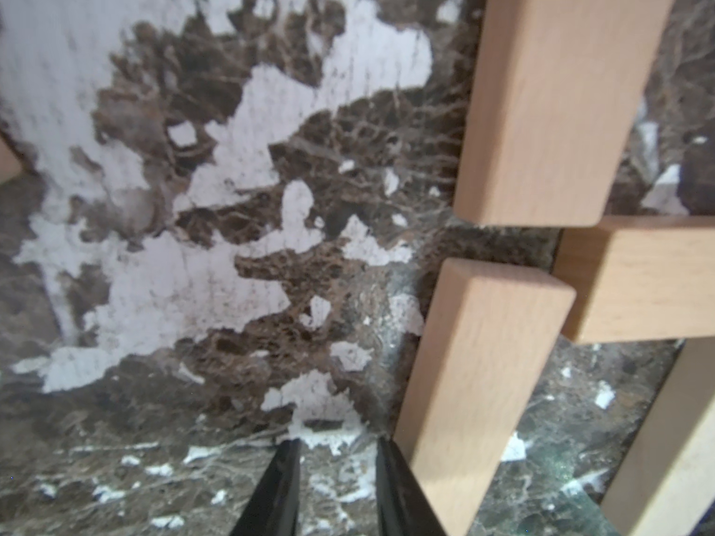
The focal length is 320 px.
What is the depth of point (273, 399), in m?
0.094
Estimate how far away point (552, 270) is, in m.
0.090
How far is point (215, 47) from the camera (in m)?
0.061
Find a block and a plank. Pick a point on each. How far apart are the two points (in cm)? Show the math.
Block: pixel (567, 54), depth ~ 5.7 cm
Plank: pixel (498, 306), depth ~ 7.5 cm
Gap in the image plane ~ 4.4 cm
Depth gap = 7.5 - 5.7 = 1.8 cm
Straight-line distance = sqrt(gap in the image plane**2 + depth gap**2) = sqrt(4.4**2 + 1.8**2) = 4.8 cm
